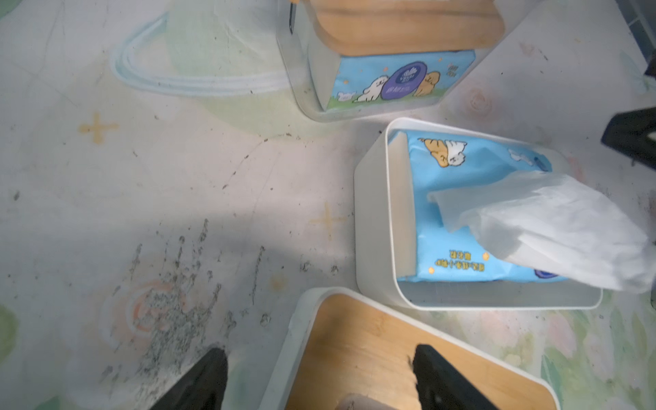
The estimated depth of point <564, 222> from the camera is 13.1 centimetres.
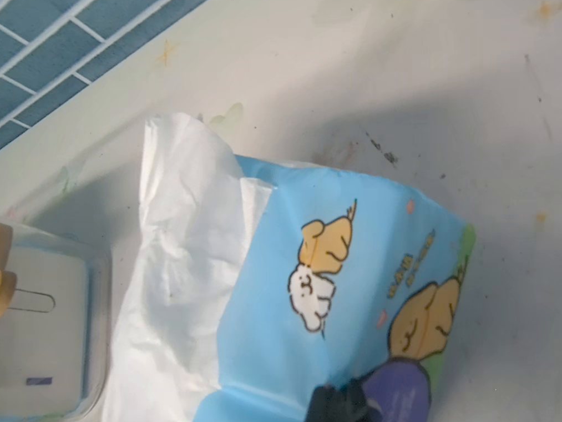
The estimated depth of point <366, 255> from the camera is 9.8 centimetres.
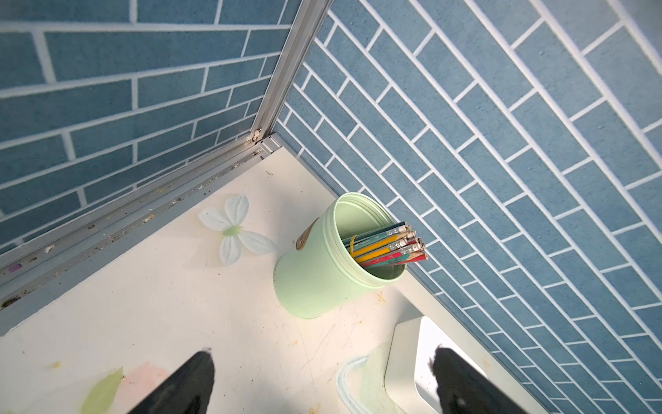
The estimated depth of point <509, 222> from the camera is 42.8 centimetres.
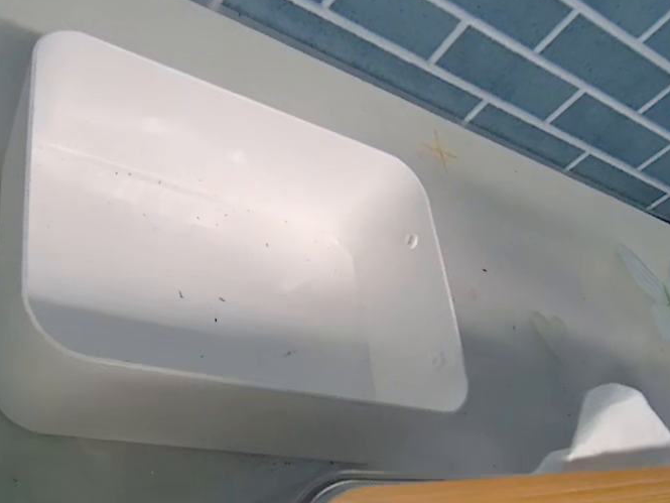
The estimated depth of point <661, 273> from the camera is 61.2 centimetres.
